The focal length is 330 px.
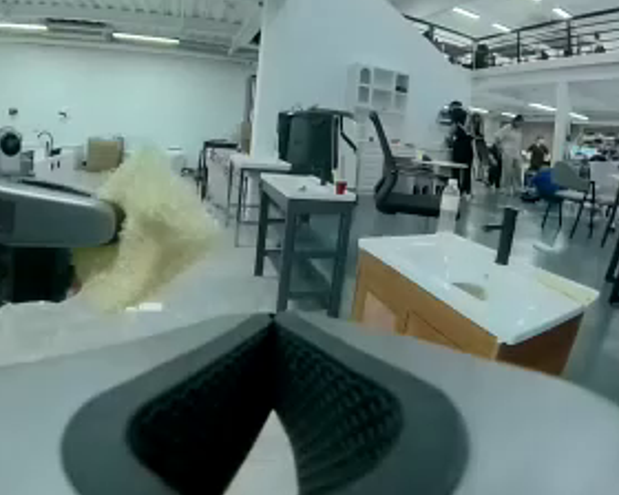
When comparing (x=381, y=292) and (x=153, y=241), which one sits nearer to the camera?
(x=153, y=241)

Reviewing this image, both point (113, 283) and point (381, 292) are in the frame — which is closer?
point (113, 283)

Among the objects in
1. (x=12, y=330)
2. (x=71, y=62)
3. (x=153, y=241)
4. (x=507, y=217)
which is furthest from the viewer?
(x=71, y=62)

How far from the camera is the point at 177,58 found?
16.472 ft

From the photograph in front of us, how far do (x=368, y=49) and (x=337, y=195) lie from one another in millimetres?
3713

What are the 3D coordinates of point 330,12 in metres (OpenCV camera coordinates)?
(0.365, -3.267, 3.908)

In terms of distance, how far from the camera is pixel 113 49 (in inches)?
180.33

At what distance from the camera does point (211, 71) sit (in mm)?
5311

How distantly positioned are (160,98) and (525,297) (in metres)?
6.127

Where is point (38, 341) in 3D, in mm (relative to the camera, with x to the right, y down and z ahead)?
(-1390, 584, 1486)

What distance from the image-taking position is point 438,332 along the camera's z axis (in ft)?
2.796

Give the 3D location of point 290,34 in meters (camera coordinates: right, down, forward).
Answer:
(-0.208, -2.747, 3.718)

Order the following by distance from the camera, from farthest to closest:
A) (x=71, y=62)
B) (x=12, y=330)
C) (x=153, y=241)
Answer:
(x=71, y=62) → (x=12, y=330) → (x=153, y=241)

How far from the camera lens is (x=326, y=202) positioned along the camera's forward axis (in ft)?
6.144

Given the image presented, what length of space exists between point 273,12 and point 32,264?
159.17 inches

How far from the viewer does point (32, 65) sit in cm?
414.0

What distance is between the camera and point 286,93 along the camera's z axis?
3.988 m

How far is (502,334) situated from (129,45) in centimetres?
650.4

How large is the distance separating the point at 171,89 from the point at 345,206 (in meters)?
4.967

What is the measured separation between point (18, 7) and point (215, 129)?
413.7 cm

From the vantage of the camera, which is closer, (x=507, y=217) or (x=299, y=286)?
(x=507, y=217)

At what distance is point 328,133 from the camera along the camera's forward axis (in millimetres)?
3400

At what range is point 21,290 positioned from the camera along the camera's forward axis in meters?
0.196
